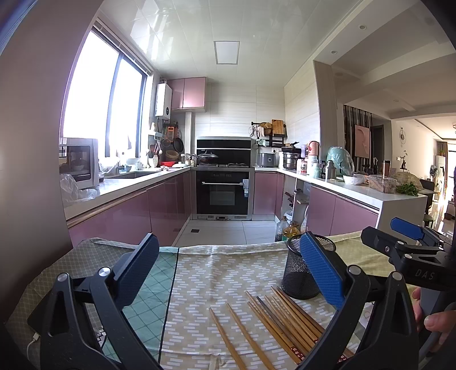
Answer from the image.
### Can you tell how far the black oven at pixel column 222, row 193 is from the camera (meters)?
roughly 2.509 m

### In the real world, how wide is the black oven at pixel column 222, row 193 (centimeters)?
roughly 80.8 cm

